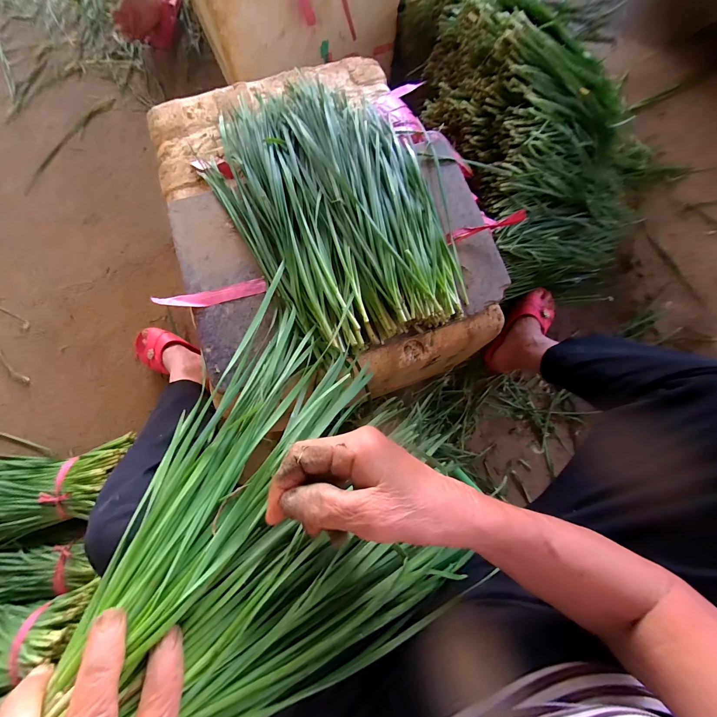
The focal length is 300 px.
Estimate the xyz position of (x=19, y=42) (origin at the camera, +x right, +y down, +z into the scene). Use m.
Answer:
(-1.012, -0.942, 0.909)

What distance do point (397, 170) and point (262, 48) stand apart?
563 millimetres

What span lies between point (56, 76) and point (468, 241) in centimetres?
130.1

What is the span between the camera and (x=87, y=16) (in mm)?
930

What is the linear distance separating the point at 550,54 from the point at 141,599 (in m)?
0.88

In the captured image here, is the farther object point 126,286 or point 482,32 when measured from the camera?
point 126,286

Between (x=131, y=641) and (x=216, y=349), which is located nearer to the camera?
(x=131, y=641)

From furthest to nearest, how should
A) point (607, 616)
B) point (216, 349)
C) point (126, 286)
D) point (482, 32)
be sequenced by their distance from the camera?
point (126, 286)
point (482, 32)
point (216, 349)
point (607, 616)

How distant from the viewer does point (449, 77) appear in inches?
26.04

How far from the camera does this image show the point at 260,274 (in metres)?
0.41

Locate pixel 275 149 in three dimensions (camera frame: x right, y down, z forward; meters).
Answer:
(-0.116, -0.292, 0.427)

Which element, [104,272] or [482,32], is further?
[104,272]

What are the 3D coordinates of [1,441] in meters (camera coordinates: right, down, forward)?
(-0.780, 0.181, 0.666)

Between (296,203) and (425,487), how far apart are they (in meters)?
0.37

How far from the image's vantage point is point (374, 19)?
725 mm

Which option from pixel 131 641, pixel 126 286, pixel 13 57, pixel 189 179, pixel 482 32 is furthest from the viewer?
pixel 13 57

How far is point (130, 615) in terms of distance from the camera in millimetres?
183

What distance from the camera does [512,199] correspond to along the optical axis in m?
0.58

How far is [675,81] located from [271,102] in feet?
3.66

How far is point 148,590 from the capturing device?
194mm

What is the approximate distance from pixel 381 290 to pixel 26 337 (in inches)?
34.95

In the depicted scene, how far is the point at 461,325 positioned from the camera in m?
0.44

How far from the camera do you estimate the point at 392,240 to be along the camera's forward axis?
1.214 ft
